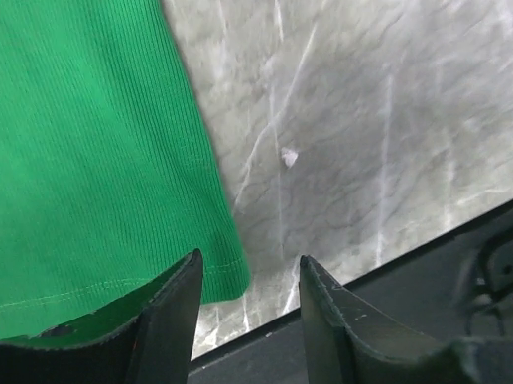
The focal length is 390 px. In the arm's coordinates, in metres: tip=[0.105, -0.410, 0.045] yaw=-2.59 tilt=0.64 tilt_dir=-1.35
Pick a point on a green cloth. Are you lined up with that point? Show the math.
Green cloth: at (84, 182)
Going straight down, the gripper lands at: (236, 236)
Gap right in the image ≈ -0.063 m
Gap up in the image ≈ 0.027 m
Image right, in the arm's axes = (cos(yaw), sin(yaw)) = (cos(-2.59), sin(-2.59)) = (-0.852, -0.524)
Image up, in the arm's axes = (-sin(yaw), cos(yaw)) = (0.524, -0.852)
Move = gap right × image right + gap up × image up = -0.063 × (-0.852, -0.524) + 0.027 × (0.524, -0.852) = (0.068, 0.010) m
Goal = tip + move = (0.105, -0.410) + (0.068, 0.010) = (0.173, -0.400) m
Length of the move = √(0.068² + 0.010²) = 0.069 m
Lined up (within 0.02 m)? 0.069 ≥ 0.02, so no
